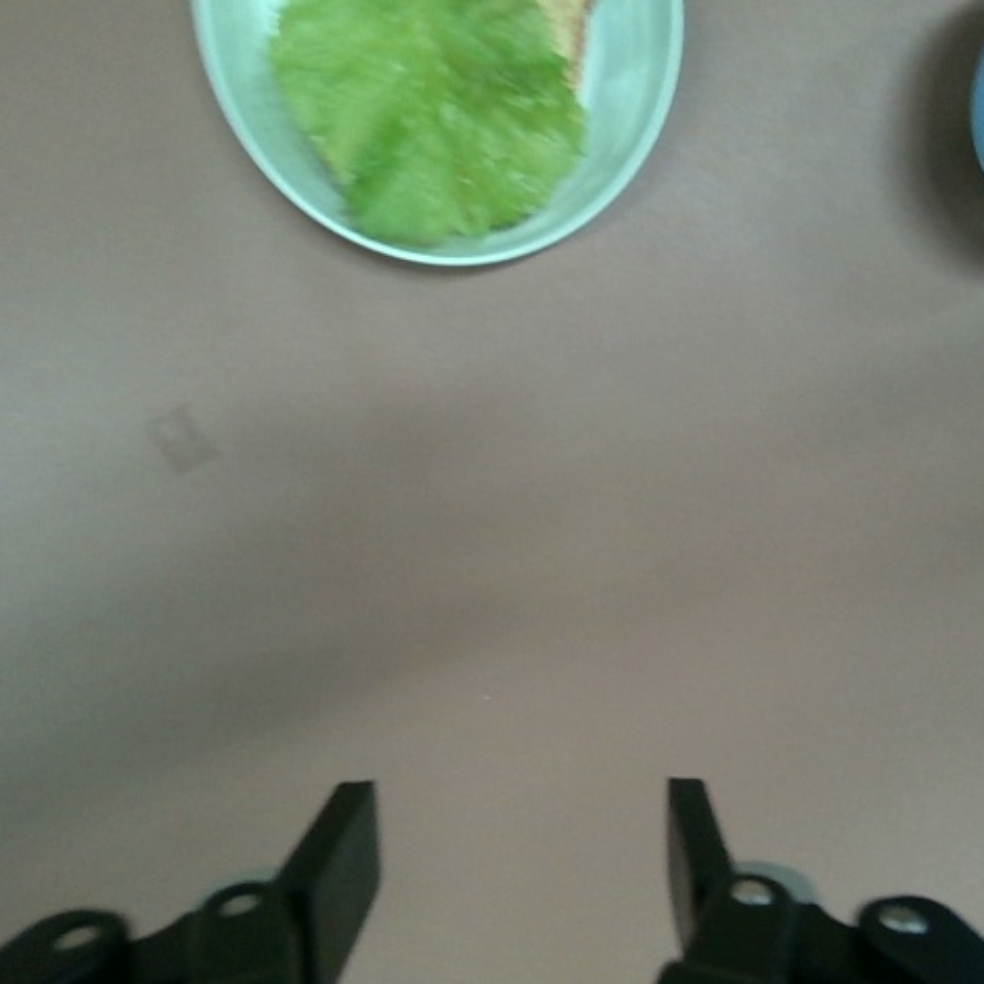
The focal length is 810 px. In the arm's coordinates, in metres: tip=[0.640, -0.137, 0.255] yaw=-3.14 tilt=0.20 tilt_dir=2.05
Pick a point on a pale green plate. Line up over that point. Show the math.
Pale green plate: pixel (633, 128)
Going straight down, the gripper lands at: (505, 500)
Gap right in the picture ≈ 0.063 m
Gap up in the picture ≈ 0.172 m
Picture right, in the arm's axes = (cos(yaw), sin(yaw)) = (cos(-3.14), sin(-3.14)) = (-1.000, -0.002)
Picture up, in the arm's axes = (-sin(yaw), cos(yaw)) = (0.002, -1.000)
Move = gap right * picture right + gap up * picture up = 0.063 * (-1.000, -0.002) + 0.172 * (0.002, -1.000) = (-0.063, -0.172) m
Target = tip + move = (0.640, -0.137) + (-0.063, -0.172) = (0.577, -0.309) m
Length of the move = sqrt((-0.063)^2 + (-0.172)^2) = 0.183 m
Lined up already (within 0.02 m)? 0.183 >= 0.02, so no
